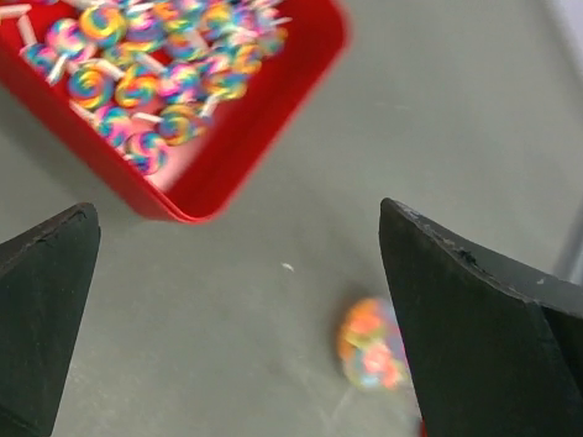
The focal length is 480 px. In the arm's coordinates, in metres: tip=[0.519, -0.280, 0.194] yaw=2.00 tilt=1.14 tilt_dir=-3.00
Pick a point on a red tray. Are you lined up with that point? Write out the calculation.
Red tray: pixel (206, 169)
Going straight down, the gripper lands at: (96, 226)
Error right in the picture ≈ 0.069 m
Error up in the picture ≈ 0.038 m
Picture right, in the arm's axes = (cos(yaw), sin(yaw)) = (cos(2.00), sin(2.00)) = (-0.416, 0.909)
Picture up, in the arm's axes = (-sin(yaw), cos(yaw)) = (-0.909, -0.416)
Move = error right × picture right + error up × picture up = 0.069 × (-0.416, 0.909) + 0.038 × (-0.909, -0.416) = (-0.063, 0.047) m
Target = tip + move = (0.519, -0.280) + (-0.063, 0.047) = (0.456, -0.233) m
Distance to move = √((-0.063)² + 0.047²) = 0.079 m
Lined up (within 0.02 m)? 0.079 ≥ 0.02, so no
